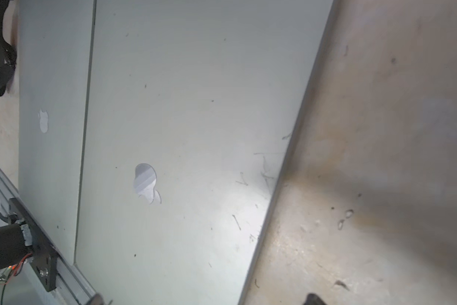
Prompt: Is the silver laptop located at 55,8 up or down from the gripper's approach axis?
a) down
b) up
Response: b

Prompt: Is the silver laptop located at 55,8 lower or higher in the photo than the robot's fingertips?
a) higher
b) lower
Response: a

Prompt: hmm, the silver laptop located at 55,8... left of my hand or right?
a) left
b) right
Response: a

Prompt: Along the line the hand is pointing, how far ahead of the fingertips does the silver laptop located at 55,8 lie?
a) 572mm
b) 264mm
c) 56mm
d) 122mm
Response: b

